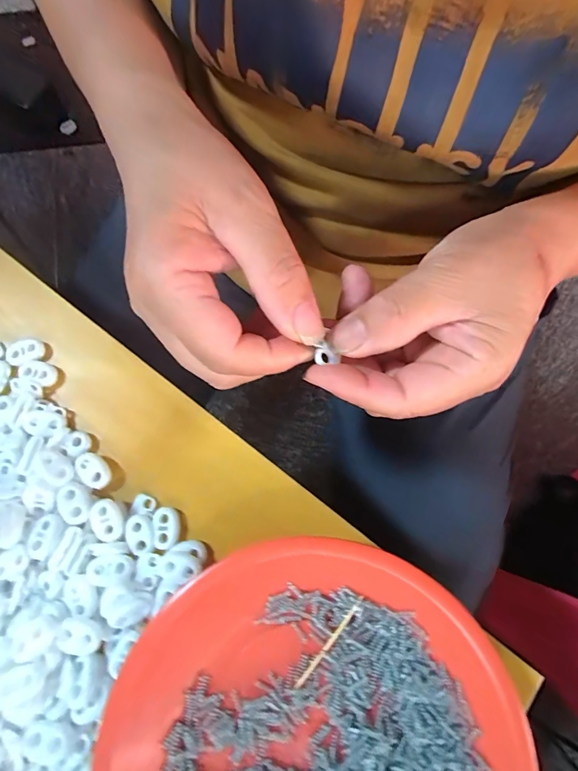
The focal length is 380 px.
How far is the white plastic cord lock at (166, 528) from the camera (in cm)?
21.4
